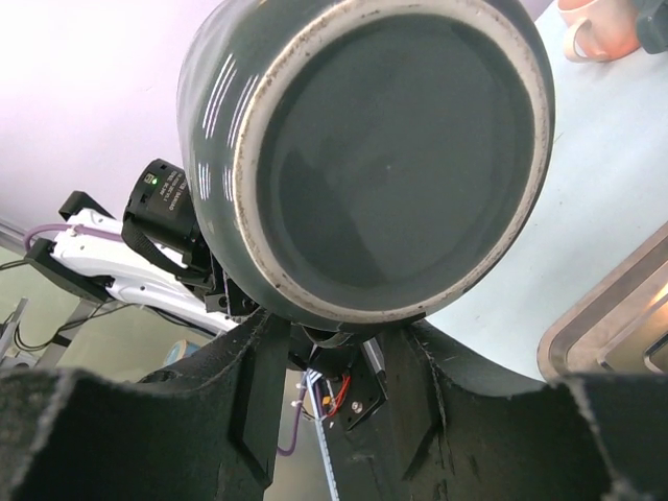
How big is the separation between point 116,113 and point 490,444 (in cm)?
72.5

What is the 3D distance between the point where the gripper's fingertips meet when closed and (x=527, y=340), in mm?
312

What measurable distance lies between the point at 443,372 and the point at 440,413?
0.013 metres

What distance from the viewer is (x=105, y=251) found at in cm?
41.7

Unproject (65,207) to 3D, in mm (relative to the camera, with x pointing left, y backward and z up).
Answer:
(301, -445, 51)

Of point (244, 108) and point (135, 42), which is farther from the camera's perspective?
point (135, 42)

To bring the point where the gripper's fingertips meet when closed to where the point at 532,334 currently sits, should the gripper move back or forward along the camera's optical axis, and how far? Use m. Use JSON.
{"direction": "forward", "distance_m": 0.243}

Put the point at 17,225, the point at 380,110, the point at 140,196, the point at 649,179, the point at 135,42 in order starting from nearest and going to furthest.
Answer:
the point at 380,110 → the point at 140,196 → the point at 649,179 → the point at 135,42 → the point at 17,225

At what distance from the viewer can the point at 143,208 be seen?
278 millimetres

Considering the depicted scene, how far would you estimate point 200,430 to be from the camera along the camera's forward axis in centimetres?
5.4

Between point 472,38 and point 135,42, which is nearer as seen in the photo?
point 472,38

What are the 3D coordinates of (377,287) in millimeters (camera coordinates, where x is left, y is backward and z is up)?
(-10, -106, -9)

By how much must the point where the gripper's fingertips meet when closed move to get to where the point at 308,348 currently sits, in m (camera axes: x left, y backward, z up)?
(0.036, -0.349, -0.099)

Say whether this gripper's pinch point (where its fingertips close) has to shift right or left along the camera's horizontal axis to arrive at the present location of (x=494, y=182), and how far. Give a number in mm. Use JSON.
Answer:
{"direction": "right", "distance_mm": 40}

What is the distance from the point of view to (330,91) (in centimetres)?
8.2

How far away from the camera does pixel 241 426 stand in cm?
7.6

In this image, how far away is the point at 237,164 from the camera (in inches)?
3.18

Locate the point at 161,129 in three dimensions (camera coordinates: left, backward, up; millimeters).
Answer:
(287, -656, 199)

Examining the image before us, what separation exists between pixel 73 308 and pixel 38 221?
0.170 meters

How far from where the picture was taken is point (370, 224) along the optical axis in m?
0.099

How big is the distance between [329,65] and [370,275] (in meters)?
0.050

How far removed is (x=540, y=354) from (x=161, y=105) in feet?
2.057

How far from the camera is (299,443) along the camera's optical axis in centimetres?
57.6

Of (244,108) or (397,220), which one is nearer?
(244,108)

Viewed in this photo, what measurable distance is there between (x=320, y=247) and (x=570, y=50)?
507 millimetres

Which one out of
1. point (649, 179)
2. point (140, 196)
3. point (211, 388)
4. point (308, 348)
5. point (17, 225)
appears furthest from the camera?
point (17, 225)

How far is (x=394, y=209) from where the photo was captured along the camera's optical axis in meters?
0.099
